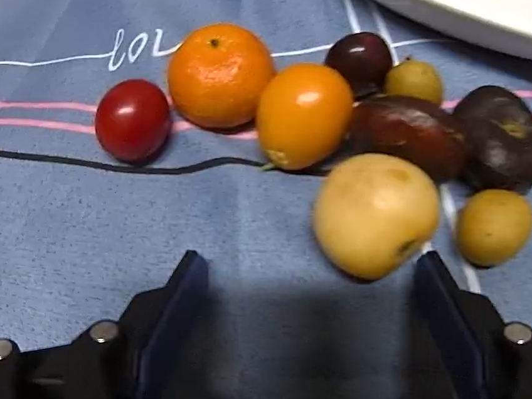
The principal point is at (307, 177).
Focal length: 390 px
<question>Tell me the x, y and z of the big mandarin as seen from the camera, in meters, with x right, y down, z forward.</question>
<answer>(-0.033, -0.030, 0.139)</answer>
